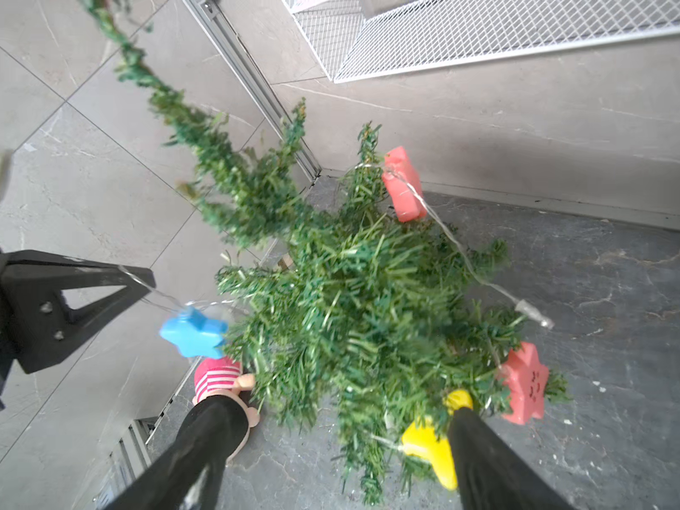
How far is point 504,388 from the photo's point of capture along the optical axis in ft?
0.686

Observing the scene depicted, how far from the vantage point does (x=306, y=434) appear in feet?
1.479

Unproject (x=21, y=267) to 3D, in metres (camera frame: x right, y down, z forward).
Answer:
(-0.214, 0.008, 0.194)

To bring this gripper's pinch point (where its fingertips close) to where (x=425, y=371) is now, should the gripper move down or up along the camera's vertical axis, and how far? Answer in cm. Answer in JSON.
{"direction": "down", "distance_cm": 2.0}

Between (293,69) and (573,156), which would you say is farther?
(293,69)

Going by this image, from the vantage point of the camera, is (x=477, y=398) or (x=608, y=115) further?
(x=608, y=115)

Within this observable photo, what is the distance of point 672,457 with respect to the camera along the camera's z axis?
273 millimetres

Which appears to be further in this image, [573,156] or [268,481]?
[268,481]

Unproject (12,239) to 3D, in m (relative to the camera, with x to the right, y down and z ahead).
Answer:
(-0.509, -0.023, 0.449)

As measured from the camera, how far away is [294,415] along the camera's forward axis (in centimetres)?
22.4

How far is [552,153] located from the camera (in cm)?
39.7

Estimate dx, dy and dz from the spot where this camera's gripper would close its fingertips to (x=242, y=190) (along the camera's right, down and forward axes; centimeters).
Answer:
(-4.9, -8.0, 4.5)

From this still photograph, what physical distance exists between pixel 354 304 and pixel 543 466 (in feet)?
1.049

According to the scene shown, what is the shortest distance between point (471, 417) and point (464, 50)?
0.286 meters

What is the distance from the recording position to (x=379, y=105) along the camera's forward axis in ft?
1.660

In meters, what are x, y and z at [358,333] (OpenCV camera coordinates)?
(0.011, 0.044, 0.169)

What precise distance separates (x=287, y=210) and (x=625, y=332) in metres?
0.418

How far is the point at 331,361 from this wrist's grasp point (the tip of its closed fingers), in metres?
0.083

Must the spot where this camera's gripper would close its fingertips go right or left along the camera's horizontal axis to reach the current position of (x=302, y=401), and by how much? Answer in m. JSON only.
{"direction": "left", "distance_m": 0.030}

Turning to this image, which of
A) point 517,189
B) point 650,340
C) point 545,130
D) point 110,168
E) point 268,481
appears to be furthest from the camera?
point 110,168

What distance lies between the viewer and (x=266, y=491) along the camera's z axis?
438 mm

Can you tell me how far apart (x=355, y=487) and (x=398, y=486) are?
2.37 inches

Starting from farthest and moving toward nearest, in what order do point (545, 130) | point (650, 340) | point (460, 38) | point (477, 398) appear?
point (545, 130), point (650, 340), point (460, 38), point (477, 398)

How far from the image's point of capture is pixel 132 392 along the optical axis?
635 mm

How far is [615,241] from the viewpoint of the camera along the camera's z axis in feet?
1.238

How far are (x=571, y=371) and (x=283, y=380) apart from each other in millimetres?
344

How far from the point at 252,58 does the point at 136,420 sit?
78.8 centimetres
